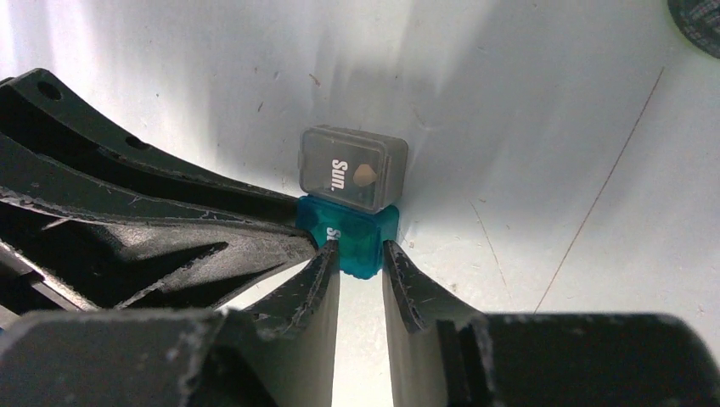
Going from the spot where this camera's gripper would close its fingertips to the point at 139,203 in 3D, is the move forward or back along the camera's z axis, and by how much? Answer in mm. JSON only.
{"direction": "back", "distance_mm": 23}

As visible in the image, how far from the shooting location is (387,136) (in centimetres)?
14.9

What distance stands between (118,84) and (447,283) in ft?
0.821

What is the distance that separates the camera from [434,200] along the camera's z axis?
147 millimetres

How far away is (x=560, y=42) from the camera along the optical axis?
0.111 metres

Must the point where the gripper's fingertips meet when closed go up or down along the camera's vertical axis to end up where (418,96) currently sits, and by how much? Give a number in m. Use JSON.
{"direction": "up", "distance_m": 0.059}

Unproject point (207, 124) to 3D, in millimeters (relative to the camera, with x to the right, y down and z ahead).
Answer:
(-89, -46, 208)

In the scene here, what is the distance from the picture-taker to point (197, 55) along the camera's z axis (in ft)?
0.647

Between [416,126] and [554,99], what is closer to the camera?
[554,99]

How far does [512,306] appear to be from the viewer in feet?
0.467

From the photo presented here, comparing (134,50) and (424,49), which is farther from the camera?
(134,50)

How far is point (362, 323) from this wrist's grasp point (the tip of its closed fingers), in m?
0.058

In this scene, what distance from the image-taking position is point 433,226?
0.151m

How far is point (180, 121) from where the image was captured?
0.725 ft

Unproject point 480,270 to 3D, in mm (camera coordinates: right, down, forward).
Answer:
(47, 26, 145)

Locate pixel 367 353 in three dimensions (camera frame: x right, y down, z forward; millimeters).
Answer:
(2, 78, 191)

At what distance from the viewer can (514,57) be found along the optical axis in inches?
4.66

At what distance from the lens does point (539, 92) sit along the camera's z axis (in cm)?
11.8

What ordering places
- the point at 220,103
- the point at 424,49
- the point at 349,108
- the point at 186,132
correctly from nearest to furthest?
the point at 424,49 → the point at 349,108 → the point at 220,103 → the point at 186,132

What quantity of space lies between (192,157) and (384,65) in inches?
5.60

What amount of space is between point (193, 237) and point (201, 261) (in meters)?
0.011

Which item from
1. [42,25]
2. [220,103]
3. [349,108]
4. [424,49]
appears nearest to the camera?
[424,49]

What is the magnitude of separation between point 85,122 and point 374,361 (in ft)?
0.552

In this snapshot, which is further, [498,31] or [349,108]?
[349,108]

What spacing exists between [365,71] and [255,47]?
62 mm

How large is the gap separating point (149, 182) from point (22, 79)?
53 mm

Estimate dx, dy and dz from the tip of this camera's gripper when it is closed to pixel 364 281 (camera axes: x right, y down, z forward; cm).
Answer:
(0.1, 2.0, 2.9)
